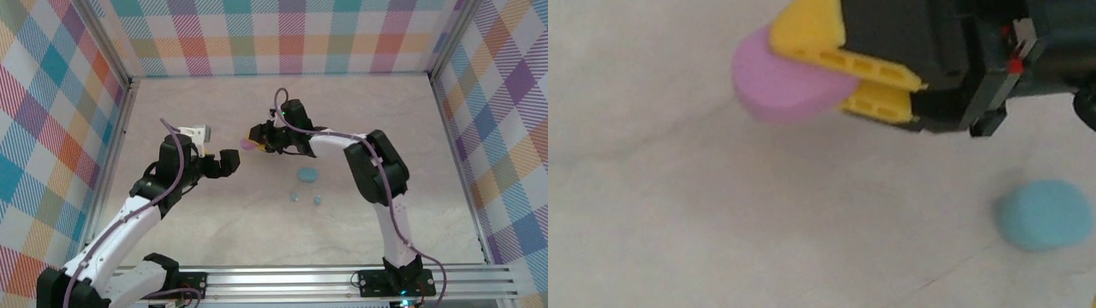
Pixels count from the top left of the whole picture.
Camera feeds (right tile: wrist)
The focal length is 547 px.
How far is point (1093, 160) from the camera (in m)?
0.401
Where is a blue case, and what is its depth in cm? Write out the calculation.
Position in the image: (1043, 214)
Edges: (995, 218), (1092, 212)
Apparent span = √((1092 - 995)² + (218 - 212)²) = 97 px
Physical span ≈ 6.3 cm
Depth = focal length × physical span / apparent span = 547 × 6.3 / 97 = 35.5 cm
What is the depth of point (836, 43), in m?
0.199
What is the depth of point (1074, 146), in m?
0.400
